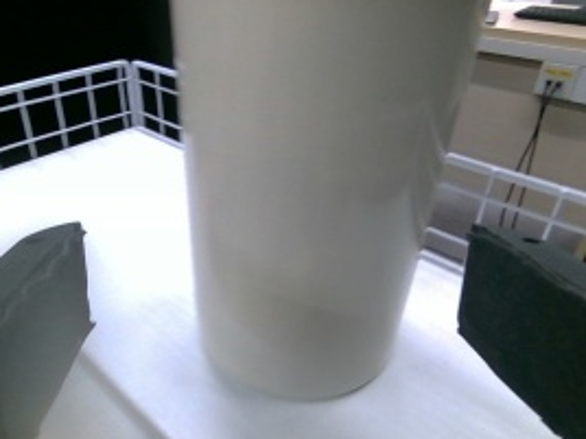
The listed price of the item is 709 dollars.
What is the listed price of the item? The listed price of the item is 709 dollars.
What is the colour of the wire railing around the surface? The wire railing is white.
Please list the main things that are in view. Pale cylindrical object, wire railing, dark gripper fingers, desk, keyboard, cables
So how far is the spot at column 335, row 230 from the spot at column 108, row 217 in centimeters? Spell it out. Seventeen centimetres
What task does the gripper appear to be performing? The gripper appears to be positioned to grasp or release the upright cylindrical object between its fingers.
